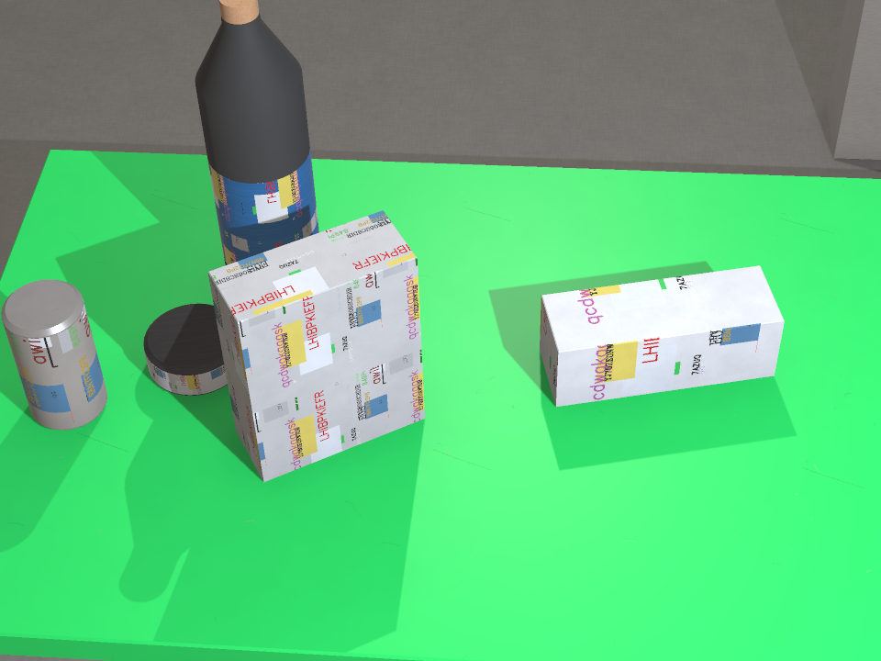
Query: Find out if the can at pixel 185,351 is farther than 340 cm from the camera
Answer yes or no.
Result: no
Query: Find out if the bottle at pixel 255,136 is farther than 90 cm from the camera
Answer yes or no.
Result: yes
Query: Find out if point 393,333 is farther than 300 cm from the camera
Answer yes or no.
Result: no
